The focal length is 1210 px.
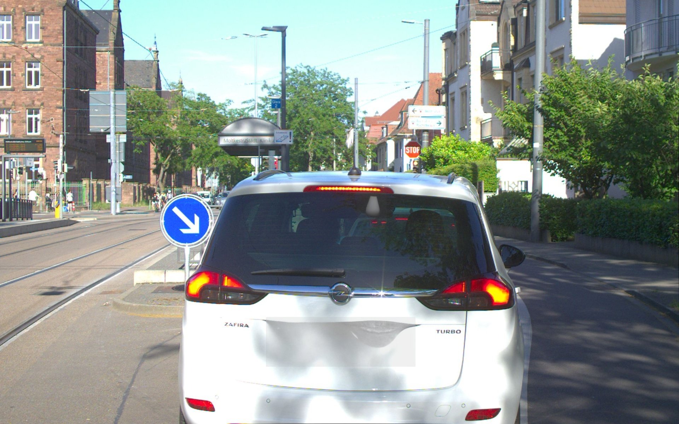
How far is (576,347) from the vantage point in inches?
484

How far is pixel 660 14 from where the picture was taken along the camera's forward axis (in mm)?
38627

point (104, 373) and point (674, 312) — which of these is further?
point (674, 312)

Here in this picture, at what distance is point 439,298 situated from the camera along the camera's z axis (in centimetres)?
582

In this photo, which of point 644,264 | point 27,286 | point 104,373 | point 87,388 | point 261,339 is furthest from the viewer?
point 644,264

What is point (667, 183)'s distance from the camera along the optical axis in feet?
112

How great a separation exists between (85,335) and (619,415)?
616cm

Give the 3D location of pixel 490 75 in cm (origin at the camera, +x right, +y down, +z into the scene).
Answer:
(845, -723, 6676)

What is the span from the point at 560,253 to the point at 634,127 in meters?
3.61

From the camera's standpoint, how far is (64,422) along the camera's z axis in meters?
8.11

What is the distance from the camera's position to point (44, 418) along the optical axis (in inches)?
321

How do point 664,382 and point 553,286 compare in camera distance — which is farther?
point 553,286

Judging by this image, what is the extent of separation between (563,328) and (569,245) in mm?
18345

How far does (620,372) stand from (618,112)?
20.3 metres

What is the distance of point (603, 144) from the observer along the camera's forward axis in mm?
34534

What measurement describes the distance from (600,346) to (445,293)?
23.4 ft

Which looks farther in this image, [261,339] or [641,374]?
[641,374]

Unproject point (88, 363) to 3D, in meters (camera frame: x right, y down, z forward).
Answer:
(-2.21, 1.38, 10.78)

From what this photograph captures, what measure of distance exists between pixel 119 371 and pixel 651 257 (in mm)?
17760

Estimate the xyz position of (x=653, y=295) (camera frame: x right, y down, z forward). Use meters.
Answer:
(4.65, 1.28, 17.80)

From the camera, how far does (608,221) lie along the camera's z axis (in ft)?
94.4

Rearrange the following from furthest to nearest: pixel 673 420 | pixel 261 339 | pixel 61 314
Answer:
pixel 61 314
pixel 673 420
pixel 261 339

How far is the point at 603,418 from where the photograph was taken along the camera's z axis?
8.56m
